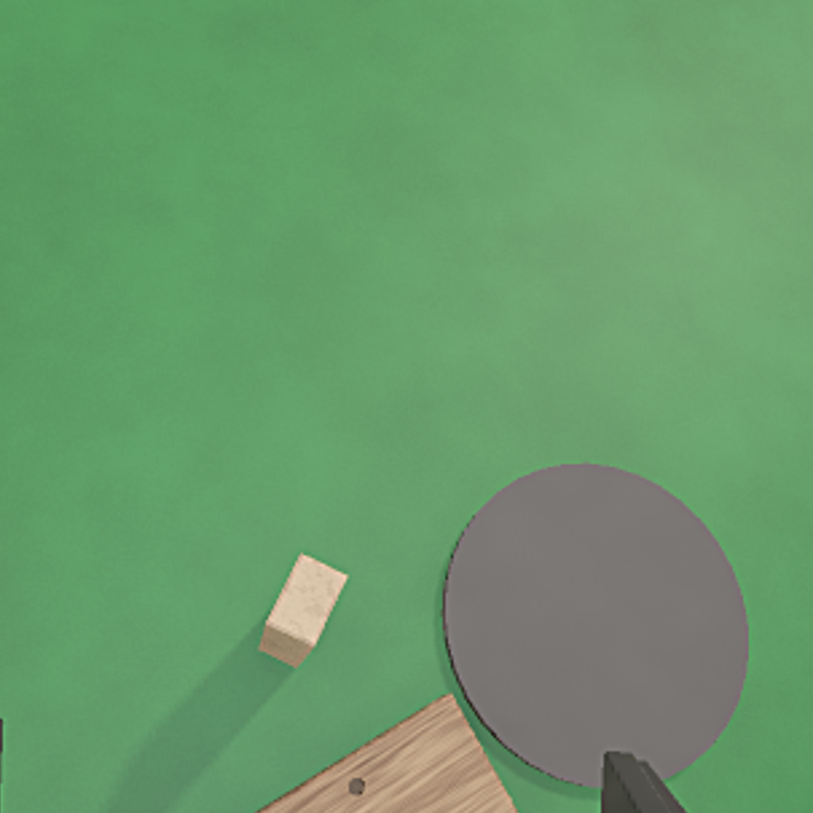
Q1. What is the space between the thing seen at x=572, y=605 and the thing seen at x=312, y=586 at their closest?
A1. 3 cm

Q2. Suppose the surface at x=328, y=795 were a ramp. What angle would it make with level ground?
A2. 0 degrees

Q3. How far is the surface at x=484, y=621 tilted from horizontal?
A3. 0 degrees

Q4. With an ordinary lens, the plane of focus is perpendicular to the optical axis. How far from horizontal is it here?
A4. 24 degrees

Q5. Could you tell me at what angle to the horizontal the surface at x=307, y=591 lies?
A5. 0 degrees

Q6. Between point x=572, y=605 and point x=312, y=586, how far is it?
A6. 10 cm

